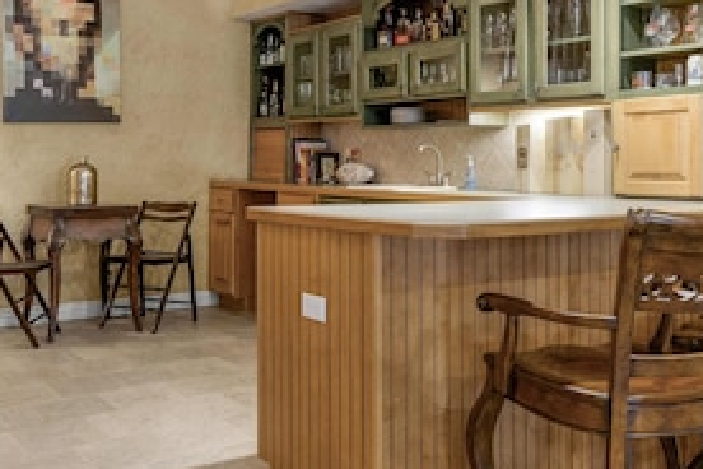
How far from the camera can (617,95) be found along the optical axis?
3981mm

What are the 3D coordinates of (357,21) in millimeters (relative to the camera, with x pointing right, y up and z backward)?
(41, 1474, -5704)

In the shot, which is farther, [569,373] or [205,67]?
[205,67]

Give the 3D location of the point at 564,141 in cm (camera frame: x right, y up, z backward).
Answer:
(121, 55, -489)

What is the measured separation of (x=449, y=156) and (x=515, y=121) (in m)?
0.66

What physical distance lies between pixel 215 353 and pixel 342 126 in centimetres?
221

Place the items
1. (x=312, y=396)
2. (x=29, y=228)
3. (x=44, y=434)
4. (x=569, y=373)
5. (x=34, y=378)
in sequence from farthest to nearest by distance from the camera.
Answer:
(x=29, y=228), (x=34, y=378), (x=44, y=434), (x=312, y=396), (x=569, y=373)

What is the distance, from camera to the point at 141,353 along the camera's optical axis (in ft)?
16.6

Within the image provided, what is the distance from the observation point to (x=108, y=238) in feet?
17.9

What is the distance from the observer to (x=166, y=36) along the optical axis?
6.29 metres

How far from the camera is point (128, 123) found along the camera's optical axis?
620cm

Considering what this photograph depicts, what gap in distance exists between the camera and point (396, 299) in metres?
2.49

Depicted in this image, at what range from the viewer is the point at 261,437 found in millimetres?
3090

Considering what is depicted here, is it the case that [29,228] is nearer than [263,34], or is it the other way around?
[29,228]

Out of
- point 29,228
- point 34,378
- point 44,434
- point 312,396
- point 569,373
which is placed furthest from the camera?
point 29,228

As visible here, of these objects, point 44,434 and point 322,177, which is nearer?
point 44,434

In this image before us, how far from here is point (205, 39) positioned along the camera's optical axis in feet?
21.4

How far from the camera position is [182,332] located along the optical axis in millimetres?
5706

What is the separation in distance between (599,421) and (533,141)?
10.3ft

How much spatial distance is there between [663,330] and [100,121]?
4.57 m

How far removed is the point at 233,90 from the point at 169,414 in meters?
3.46

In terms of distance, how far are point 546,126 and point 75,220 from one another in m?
2.97

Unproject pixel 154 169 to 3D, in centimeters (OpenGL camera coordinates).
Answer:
(-151, 51, -638)
